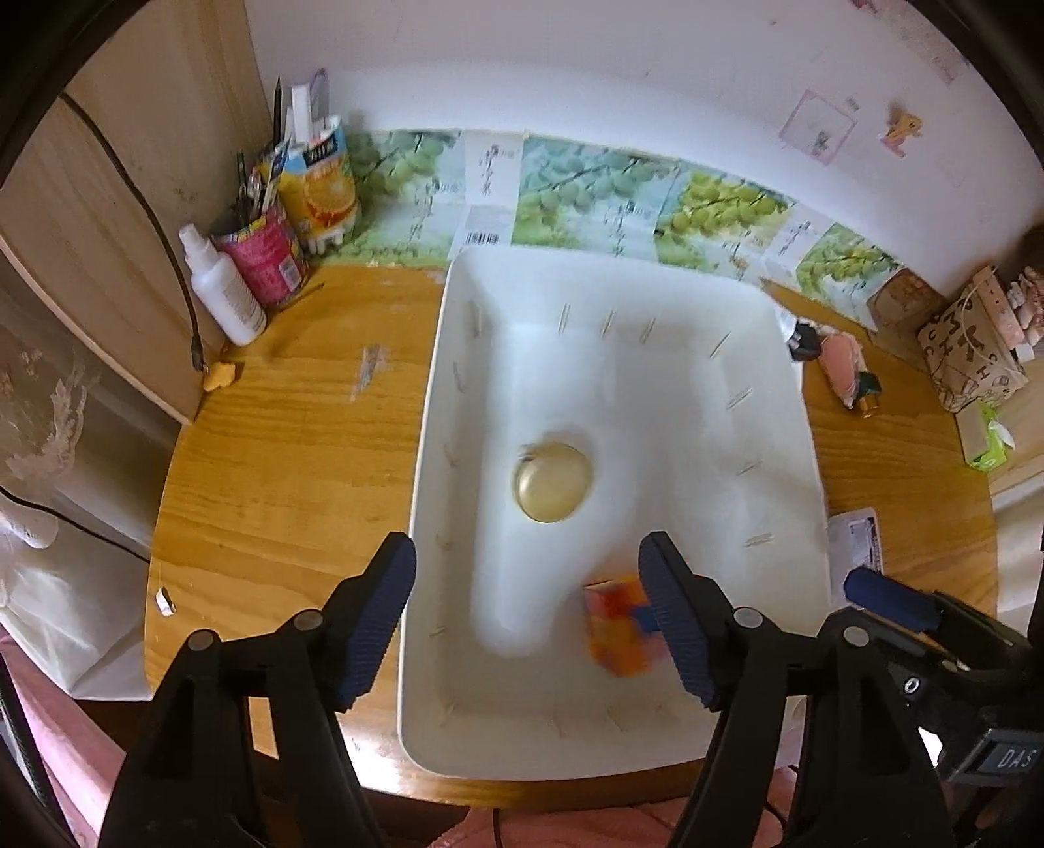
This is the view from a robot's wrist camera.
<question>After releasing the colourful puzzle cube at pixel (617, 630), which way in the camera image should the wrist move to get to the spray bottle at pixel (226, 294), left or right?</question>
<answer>left</answer>
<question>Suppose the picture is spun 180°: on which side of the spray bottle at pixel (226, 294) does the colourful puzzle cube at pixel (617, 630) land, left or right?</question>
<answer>left</answer>
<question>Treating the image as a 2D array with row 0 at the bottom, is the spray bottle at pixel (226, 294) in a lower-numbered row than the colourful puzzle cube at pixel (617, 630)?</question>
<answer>no</answer>
